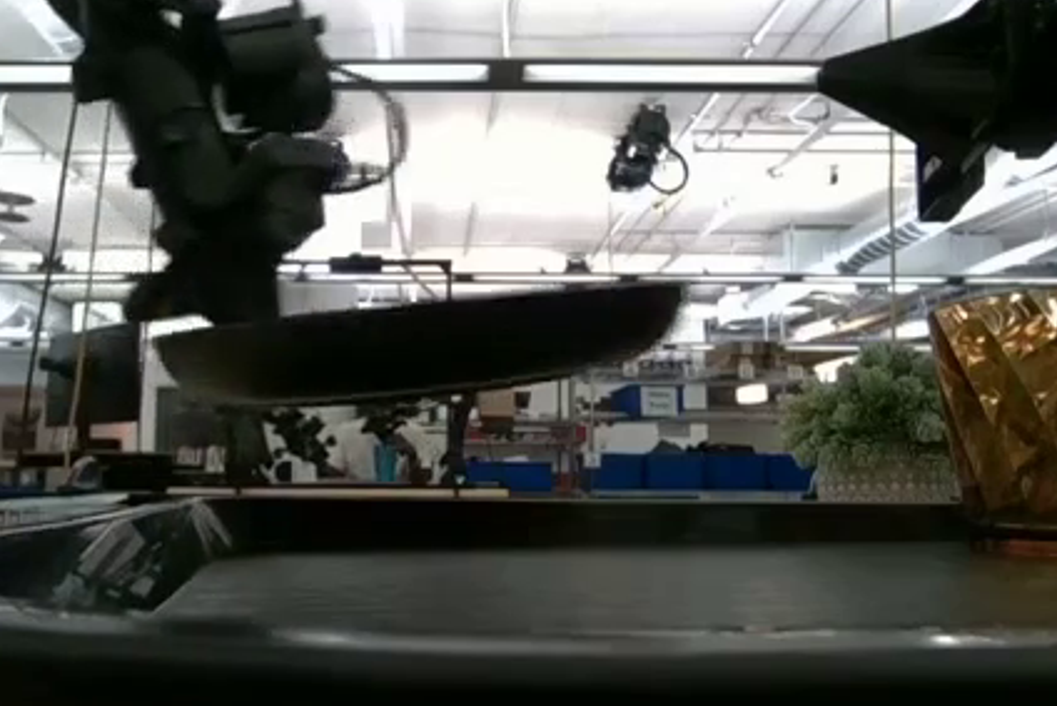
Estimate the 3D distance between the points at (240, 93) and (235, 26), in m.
0.05
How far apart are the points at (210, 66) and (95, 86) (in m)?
0.07
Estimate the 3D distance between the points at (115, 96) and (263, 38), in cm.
9.6
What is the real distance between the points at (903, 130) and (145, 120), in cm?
40.4
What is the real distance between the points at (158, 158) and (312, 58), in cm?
11.9
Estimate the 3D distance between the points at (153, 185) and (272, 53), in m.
0.11
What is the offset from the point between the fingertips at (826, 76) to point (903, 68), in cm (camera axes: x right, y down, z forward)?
2.4, 0.5, -2.2
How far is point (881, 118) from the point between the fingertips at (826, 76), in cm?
3.4
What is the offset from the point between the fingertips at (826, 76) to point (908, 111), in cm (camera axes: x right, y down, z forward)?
3.7, 1.9, -0.5
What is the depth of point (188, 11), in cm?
47.4
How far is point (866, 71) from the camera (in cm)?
38.5
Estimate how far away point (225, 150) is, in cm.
48.1
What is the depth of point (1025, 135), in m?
0.39
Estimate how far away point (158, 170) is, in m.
0.47
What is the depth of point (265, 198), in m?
0.45
